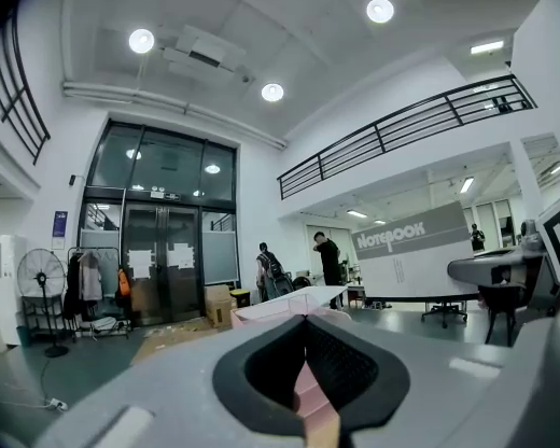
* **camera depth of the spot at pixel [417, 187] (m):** 2.98
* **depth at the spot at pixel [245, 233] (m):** 3.91
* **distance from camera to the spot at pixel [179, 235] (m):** 3.25
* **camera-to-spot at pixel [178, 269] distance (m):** 3.08
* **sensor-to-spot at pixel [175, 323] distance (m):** 2.69
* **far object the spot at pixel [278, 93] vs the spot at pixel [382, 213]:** spot at pixel [382, 213]
